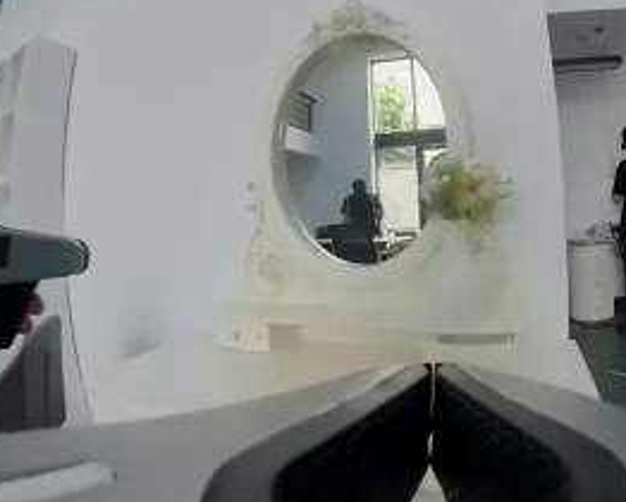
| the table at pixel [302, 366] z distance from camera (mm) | 869 |
